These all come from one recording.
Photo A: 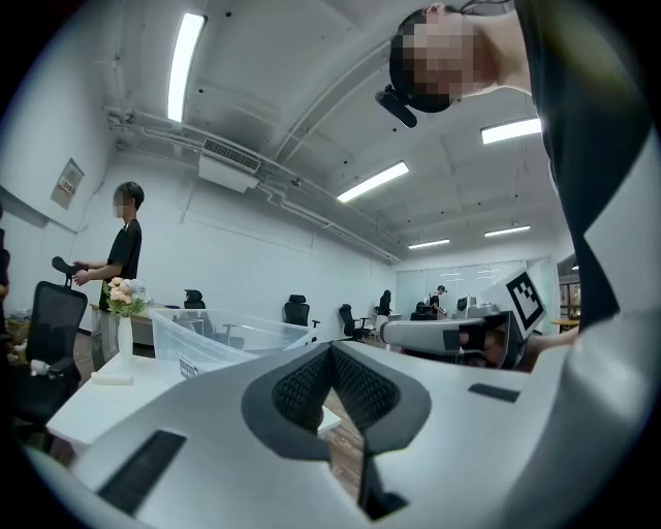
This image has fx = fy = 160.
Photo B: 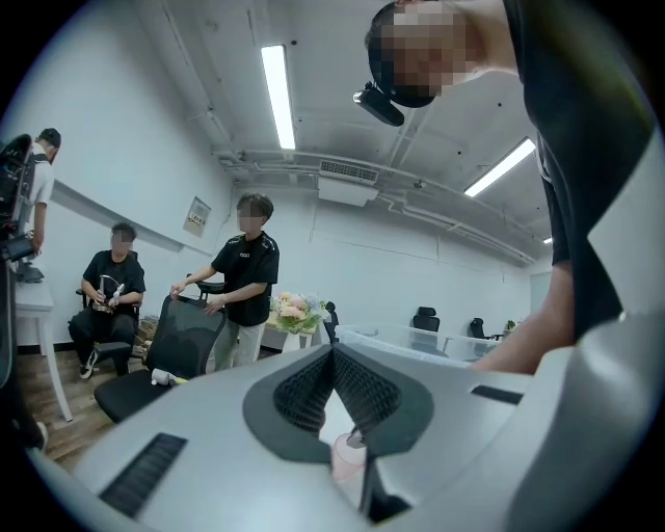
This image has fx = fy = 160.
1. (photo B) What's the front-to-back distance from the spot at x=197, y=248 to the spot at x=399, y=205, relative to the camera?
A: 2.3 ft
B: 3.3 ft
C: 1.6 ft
C
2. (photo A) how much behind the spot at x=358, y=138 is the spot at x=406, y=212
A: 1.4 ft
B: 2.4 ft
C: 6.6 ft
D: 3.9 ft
C
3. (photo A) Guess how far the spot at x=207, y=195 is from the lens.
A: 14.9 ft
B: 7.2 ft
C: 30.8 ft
B
